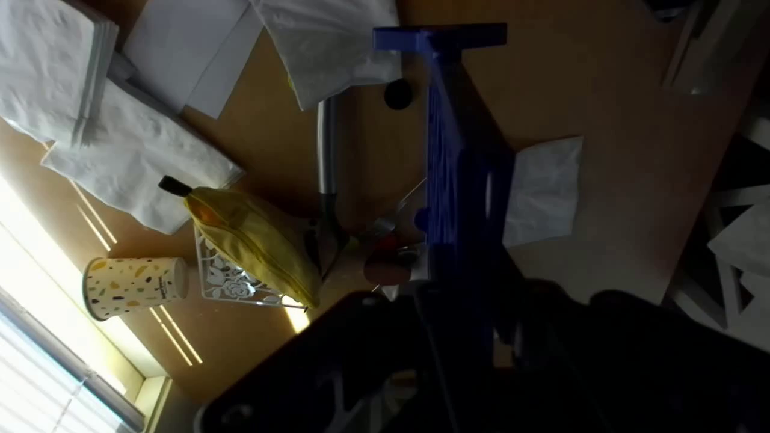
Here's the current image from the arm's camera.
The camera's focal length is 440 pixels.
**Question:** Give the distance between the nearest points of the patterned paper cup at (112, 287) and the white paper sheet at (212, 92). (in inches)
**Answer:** 8.8

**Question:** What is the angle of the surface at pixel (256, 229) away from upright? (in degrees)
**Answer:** 53

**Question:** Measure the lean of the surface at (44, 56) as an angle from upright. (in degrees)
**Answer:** 86

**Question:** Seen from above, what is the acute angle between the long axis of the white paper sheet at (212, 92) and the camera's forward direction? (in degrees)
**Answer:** 40

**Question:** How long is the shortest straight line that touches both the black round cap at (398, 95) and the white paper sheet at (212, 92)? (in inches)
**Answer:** 5.4

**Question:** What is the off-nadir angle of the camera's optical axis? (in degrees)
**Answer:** 41

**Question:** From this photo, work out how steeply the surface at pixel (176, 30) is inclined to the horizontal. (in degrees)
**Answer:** 1

